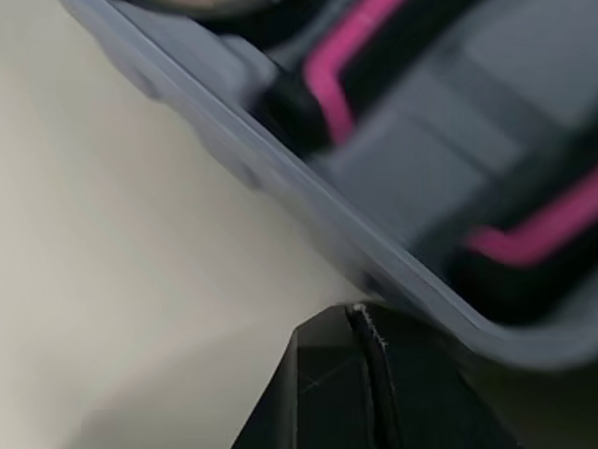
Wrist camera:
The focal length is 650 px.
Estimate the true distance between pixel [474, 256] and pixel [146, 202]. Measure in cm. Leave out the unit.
5.6
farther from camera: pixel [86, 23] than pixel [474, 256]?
Yes.
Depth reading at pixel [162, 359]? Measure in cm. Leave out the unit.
10.2
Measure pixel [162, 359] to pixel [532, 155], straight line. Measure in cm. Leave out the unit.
6.6
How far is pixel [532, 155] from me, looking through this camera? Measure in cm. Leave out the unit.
10.3
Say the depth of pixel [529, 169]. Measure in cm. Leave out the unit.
10.2
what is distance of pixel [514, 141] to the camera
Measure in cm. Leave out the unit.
10.5
